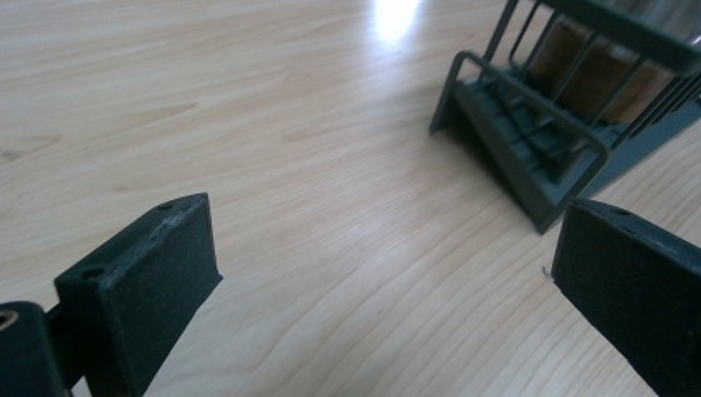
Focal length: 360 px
depth reading for the spot at pixel (549, 290): 17.2 cm
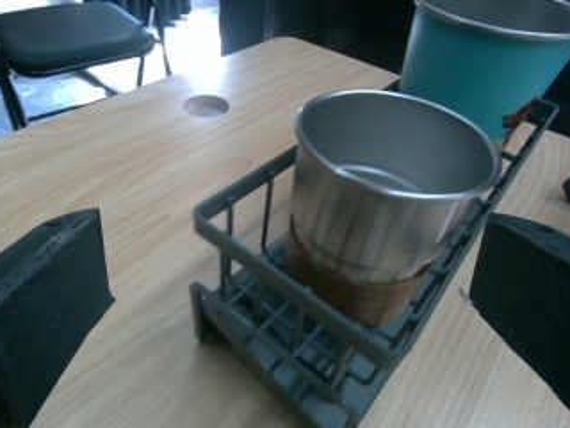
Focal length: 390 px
depth reading for the steel cup at pixel (392, 195): 12.4 cm
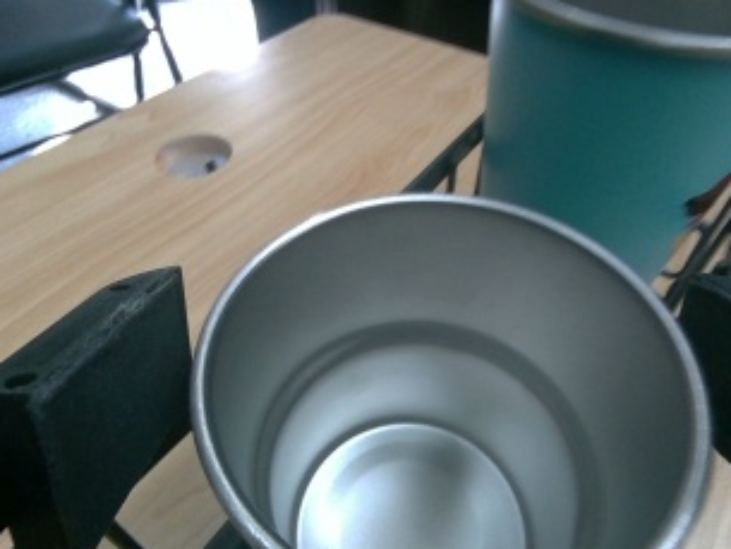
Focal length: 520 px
depth reading for the taller teal cup at pixel (650, 121): 10.7 cm
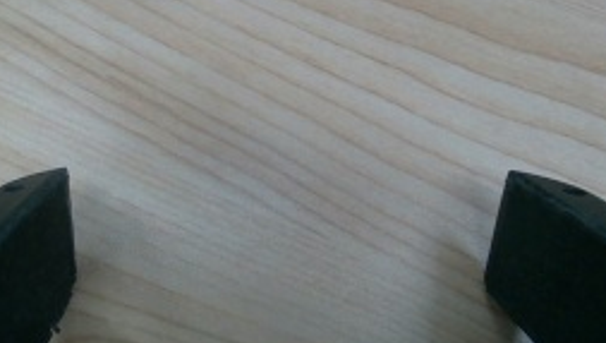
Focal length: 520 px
depth reading for the spot at pixel (235, 149): 11.3 cm
